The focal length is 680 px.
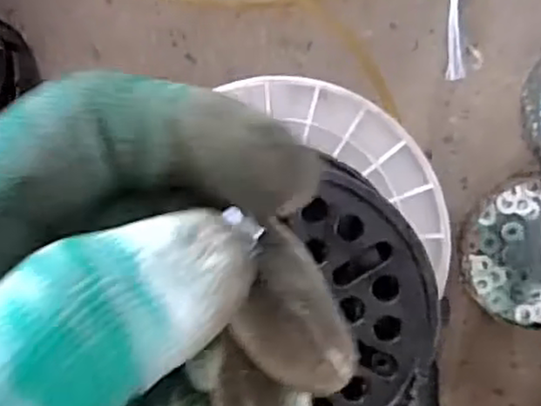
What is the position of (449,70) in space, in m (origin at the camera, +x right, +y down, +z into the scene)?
(0.154, -0.117, 0.615)

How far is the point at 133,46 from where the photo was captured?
59.1cm

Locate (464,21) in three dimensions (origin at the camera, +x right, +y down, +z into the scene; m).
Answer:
(0.166, -0.158, 0.608)

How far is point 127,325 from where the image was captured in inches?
3.68

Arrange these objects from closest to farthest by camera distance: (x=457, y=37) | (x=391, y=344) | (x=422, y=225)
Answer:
(x=391, y=344)
(x=422, y=225)
(x=457, y=37)

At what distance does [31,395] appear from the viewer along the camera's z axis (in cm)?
8.7

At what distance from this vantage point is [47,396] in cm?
8.8

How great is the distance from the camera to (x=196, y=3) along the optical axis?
1.959 ft

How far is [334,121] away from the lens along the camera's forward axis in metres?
0.399

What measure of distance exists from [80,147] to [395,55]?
1.748ft

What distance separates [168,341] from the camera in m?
0.100

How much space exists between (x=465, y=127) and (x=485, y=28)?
0.087 meters

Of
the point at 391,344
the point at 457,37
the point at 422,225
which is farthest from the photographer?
the point at 457,37

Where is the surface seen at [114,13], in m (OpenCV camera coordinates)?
(-0.140, -0.170, 0.588)

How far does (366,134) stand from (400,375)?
0.143 metres

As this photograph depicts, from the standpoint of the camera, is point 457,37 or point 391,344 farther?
point 457,37

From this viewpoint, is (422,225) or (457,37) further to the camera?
(457,37)

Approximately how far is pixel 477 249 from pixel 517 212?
0.158 feet

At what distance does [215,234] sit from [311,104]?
11.51 inches

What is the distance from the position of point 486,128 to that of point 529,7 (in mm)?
110

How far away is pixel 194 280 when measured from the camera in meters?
0.106

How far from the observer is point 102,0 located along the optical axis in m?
0.585
